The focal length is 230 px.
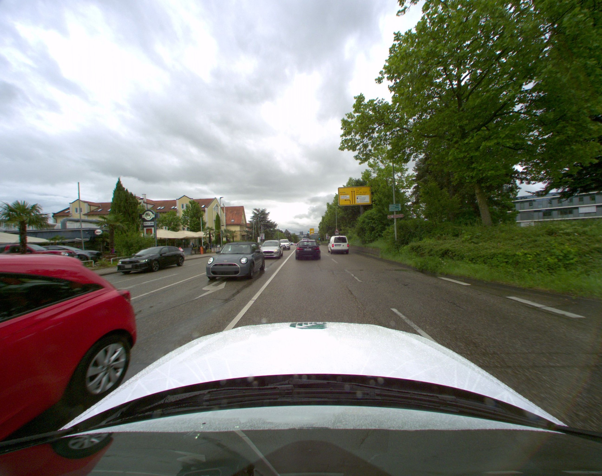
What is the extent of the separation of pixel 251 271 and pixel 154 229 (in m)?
18.6

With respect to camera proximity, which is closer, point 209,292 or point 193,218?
point 209,292

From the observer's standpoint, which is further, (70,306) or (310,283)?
(310,283)

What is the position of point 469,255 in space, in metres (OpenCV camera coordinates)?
(6.30, 0.69, 8.62)

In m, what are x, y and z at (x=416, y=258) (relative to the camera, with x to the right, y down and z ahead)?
(5.56, 1.06, 11.28)

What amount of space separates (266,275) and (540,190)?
24547 mm

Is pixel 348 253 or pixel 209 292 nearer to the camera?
pixel 209 292

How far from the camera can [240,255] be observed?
343 inches

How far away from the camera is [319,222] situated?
7917 centimetres

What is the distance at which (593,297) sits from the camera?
4930 millimetres

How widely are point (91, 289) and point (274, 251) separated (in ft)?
49.9

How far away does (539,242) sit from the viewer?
22.0 feet

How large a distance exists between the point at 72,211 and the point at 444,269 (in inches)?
3239

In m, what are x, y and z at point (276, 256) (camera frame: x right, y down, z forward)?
(-2.40, 1.64, 18.99)

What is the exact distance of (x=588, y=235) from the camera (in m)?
6.62

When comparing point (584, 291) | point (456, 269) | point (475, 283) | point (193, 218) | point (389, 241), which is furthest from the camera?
point (193, 218)

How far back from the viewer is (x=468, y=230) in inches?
403

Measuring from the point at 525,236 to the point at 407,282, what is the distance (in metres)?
4.57

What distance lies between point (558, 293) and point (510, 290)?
975mm

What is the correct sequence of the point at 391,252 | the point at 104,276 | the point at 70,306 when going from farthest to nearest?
the point at 391,252, the point at 104,276, the point at 70,306

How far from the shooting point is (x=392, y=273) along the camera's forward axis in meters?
9.29

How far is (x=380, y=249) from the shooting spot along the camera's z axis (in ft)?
52.0

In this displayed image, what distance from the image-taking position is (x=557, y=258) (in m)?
6.33
